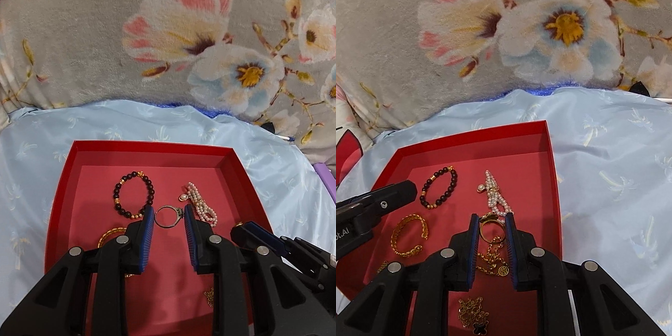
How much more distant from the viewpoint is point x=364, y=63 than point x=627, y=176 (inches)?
3.7
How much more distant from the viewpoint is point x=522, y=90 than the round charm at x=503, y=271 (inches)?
6.3
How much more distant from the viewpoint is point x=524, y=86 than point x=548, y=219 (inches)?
6.2
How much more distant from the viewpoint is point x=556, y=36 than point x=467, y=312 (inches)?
4.3
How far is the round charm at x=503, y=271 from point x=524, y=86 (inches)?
12.5
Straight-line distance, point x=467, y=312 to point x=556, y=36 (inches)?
15.1
